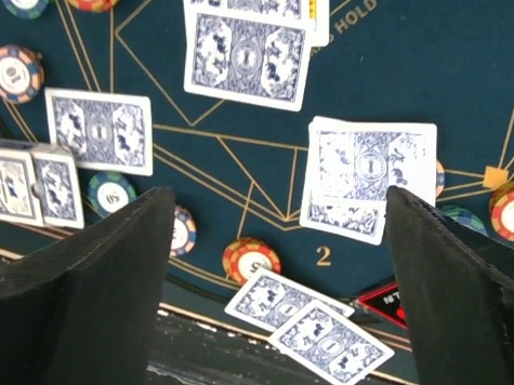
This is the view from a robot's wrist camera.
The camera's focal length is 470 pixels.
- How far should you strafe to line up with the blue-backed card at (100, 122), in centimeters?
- It comes to 14.1 centimeters to the left.
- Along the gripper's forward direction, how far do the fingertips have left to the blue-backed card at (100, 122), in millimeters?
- 181 millimeters.
